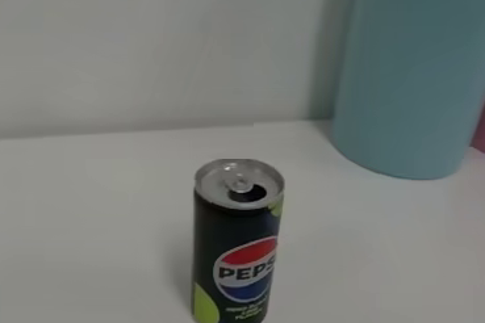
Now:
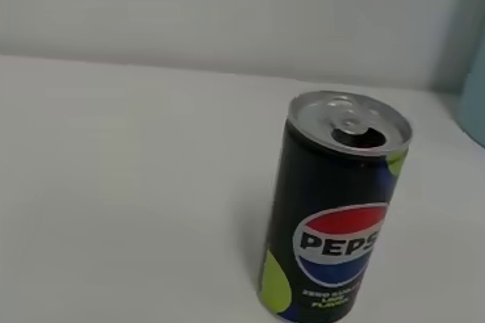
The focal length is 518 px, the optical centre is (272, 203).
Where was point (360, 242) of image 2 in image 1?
[262, 266]
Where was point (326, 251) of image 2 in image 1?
[239, 277]
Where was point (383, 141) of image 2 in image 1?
[264, 193]
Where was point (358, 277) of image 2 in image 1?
[266, 291]
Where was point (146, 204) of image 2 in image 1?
[87, 260]
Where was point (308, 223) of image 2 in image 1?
[222, 260]
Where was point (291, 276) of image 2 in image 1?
[216, 299]
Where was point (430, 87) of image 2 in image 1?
[308, 116]
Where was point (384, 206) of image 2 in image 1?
[274, 238]
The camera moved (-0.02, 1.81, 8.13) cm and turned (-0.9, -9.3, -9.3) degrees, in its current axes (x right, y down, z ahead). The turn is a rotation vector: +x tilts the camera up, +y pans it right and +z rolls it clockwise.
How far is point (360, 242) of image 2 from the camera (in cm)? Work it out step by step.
Same point in image 1: (262, 266)
Lens distortion: small
Without the rotation = (262, 266) rotated by (0.9, 9.3, 9.3) degrees = (337, 263)
Parallax in x = 337 - 360 = -23 px
Pixels from centre = 337 - 272 = 65 px
Depth = (focal length * move right - pixels from centre * move ahead) / parallax = (518 * (-0.02) - 65 * 8.13) / (-23) = (-10.36 - 528.45) / (-23) = -538.81 / (-23) = 23.4 cm
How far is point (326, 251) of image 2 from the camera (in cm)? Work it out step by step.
Same point in image 1: (239, 277)
Lens distortion: small
Without the rotation = (239, 277) rotated by (0.9, 9.3, 9.3) degrees = (312, 269)
Parallax in y = 269 - 251 = 18 px
Pixels from centre = 269 - 203 = 66 px
Depth = (focal length * move down - pixels from centre * move ahead) / parallax = (518 * 1.81 - 66 * 8.13) / 18 = (937.58 - 536.58) / 18 = 401 / 18 = 22.3 cm
